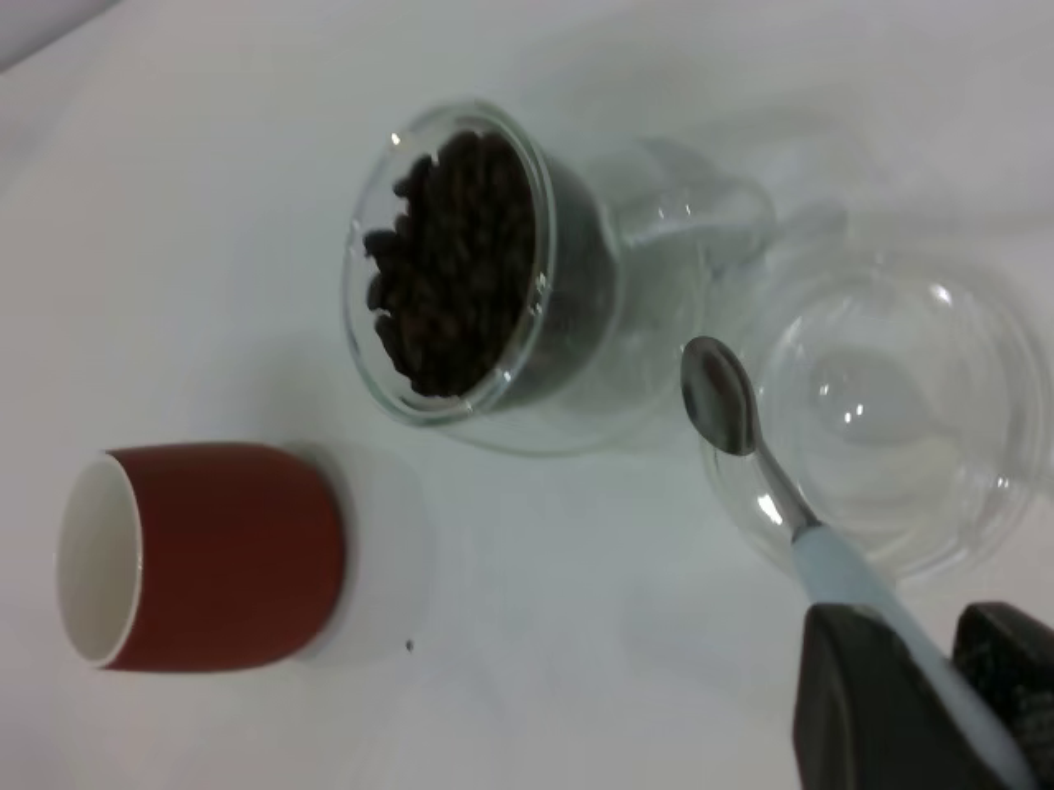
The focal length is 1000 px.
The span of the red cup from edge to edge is 0.11 m.
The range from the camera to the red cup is 0.37 m.
